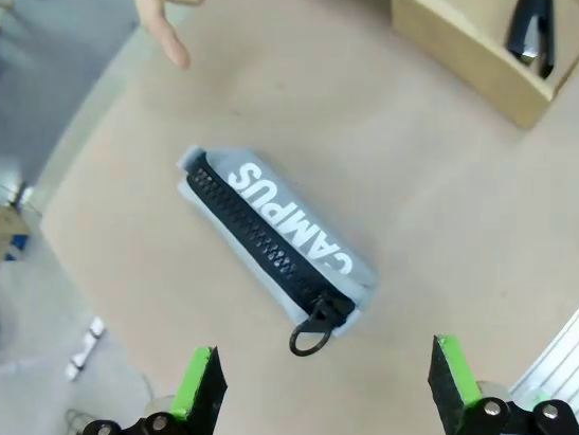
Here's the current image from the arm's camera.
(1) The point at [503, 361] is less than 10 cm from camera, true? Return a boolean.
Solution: False
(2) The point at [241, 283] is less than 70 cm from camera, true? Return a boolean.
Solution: True
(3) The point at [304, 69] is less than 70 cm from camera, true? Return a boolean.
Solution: True
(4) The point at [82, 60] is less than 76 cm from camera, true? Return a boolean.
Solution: False
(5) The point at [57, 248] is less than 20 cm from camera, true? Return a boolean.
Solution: False
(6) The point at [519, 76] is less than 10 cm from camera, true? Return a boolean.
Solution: False
